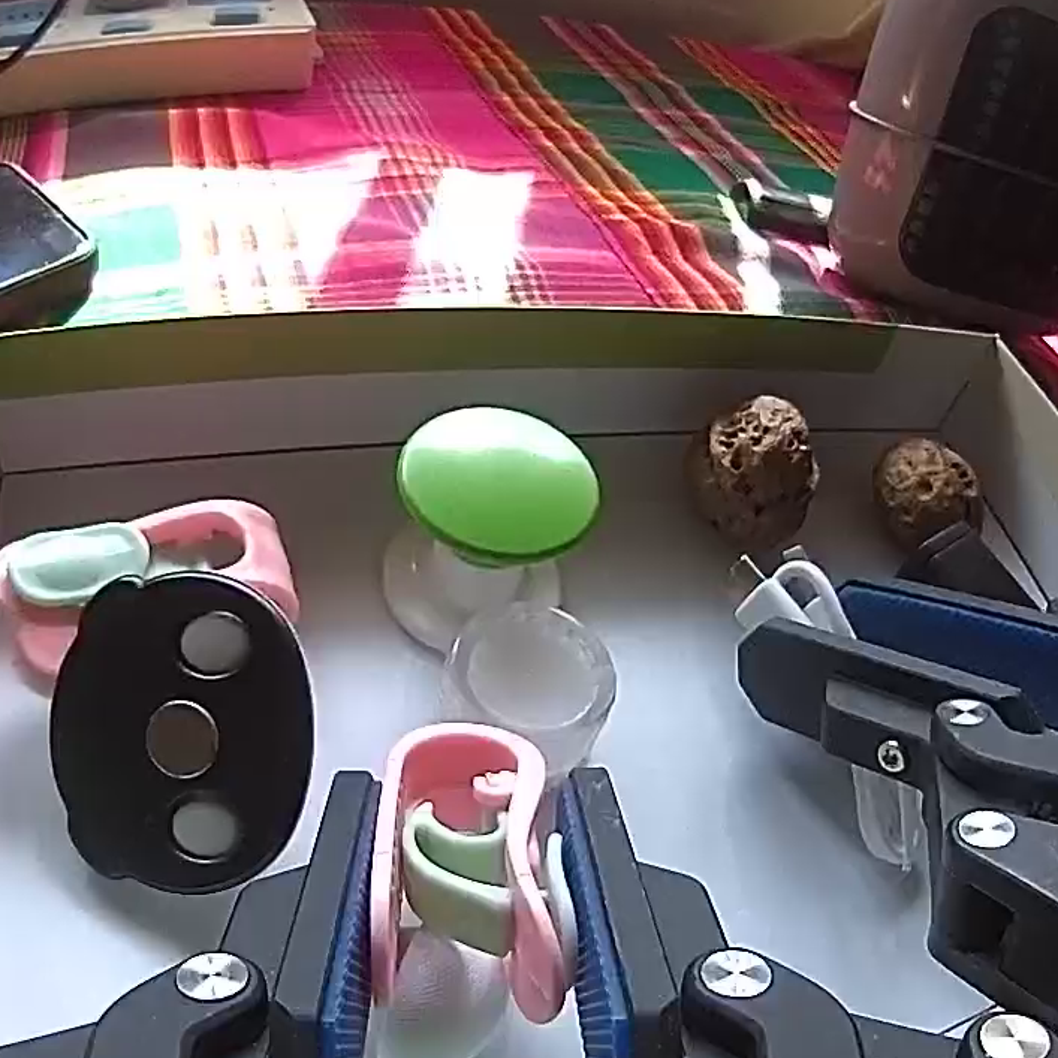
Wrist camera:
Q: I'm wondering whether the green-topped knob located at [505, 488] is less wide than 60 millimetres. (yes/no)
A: yes
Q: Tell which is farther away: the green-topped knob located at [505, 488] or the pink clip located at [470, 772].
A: green-topped knob
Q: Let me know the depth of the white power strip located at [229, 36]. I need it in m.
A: 0.285
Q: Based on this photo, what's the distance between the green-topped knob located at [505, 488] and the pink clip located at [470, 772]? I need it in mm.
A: 48
